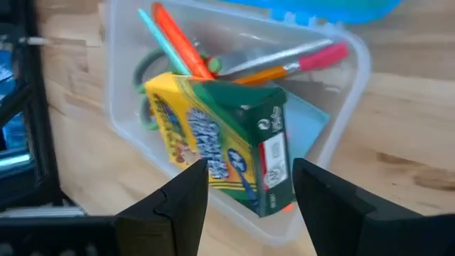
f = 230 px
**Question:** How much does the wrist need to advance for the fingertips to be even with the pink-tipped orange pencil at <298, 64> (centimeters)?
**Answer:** 5.7 centimeters

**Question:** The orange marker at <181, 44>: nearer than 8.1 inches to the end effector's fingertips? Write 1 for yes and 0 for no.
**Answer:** 1

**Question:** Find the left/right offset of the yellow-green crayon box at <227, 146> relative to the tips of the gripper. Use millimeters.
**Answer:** Left: 13 millimeters

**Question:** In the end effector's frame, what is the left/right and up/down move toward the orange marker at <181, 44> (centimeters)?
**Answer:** Left: 4.7 centimeters and up: 5.5 centimeters

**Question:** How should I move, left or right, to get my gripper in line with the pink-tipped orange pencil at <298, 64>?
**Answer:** Right

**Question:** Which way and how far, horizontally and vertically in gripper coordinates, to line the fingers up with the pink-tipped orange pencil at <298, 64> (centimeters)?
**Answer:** Right: 3.2 centimeters and up: 4.3 centimeters

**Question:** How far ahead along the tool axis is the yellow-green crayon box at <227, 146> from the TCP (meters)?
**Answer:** 0.016 meters

